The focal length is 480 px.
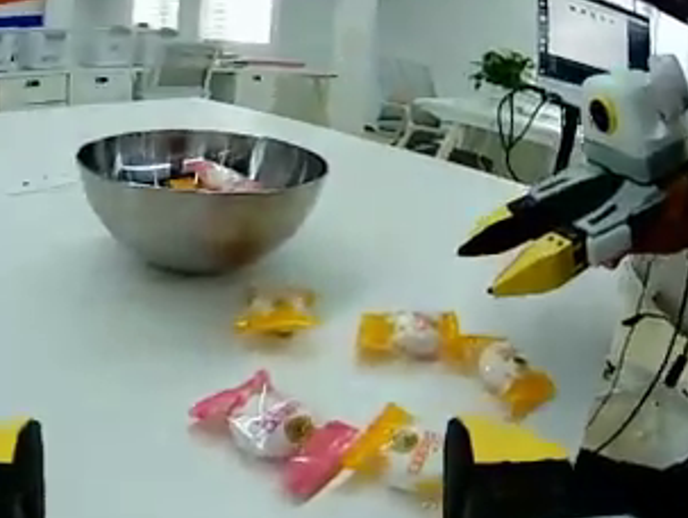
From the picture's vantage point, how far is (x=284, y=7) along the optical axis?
4192 millimetres

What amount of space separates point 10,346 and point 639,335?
2267mm

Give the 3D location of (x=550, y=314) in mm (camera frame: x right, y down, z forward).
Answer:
(183, 52, 393)

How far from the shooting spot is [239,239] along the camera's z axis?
312 mm

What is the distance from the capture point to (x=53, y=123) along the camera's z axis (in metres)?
0.80

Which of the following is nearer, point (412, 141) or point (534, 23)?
point (412, 141)

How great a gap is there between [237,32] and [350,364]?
234.57 inches

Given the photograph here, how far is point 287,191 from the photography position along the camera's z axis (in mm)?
305

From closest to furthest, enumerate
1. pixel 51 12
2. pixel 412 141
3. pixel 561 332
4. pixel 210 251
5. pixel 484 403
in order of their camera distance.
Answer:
pixel 484 403, pixel 210 251, pixel 561 332, pixel 412 141, pixel 51 12

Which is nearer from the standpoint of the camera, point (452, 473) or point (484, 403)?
point (452, 473)

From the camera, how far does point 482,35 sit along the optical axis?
4.47 meters

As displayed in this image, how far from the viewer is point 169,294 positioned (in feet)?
1.09

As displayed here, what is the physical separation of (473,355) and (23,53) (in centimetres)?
251.6

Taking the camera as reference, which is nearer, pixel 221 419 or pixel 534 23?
pixel 221 419

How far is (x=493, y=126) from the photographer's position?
218.6 centimetres

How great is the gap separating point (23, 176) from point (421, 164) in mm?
653

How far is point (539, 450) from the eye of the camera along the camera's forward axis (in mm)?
92

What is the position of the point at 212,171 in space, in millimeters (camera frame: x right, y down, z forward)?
(-117, -77, 411)

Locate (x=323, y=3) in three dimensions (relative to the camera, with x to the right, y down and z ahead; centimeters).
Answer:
(-11.1, -231.6, 395.3)

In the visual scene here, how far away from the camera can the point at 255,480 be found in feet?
0.66

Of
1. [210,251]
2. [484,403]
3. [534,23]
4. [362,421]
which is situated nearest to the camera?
[362,421]

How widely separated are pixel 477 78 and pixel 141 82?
2.10 metres

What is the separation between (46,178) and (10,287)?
28.1 cm
